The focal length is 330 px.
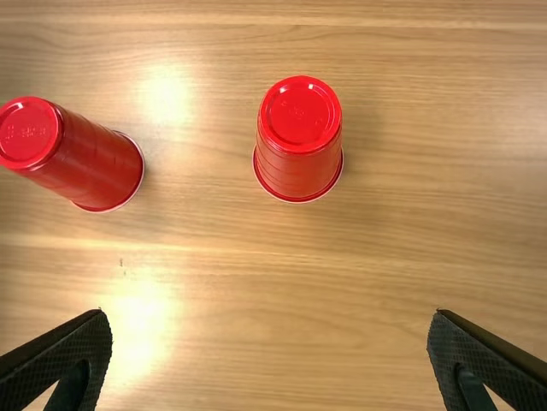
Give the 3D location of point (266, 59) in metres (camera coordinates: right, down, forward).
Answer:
(-0.002, -0.171, 0.383)

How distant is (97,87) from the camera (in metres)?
0.39

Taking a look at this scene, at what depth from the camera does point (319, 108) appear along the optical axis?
249 millimetres

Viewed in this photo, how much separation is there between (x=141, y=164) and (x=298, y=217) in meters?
0.18

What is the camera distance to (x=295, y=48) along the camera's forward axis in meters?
0.38

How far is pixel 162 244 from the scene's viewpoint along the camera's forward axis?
35.6cm

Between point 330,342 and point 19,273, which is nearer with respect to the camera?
point 330,342

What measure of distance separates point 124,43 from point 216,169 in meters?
0.20

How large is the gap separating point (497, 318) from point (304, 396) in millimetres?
205

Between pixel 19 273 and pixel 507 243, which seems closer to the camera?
pixel 507 243

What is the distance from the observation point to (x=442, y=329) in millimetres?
87

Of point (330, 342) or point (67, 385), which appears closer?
point (67, 385)

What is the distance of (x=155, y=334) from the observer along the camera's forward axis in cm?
34.1

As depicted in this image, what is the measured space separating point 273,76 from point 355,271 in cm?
23.3

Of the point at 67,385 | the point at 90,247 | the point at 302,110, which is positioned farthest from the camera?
the point at 90,247

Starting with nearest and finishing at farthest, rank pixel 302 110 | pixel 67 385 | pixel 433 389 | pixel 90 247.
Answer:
pixel 67 385 < pixel 302 110 < pixel 433 389 < pixel 90 247

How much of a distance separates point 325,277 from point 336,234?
0.05 meters

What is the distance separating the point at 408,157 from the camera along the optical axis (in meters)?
0.35

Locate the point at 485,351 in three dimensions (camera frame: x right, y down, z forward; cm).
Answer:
(4.6, 3.1, 7.0)

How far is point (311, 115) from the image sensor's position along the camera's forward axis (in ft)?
0.82

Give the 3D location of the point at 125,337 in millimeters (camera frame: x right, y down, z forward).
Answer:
(-149, 136, 343)

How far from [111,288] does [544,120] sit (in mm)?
496

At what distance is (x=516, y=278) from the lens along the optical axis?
1.074ft
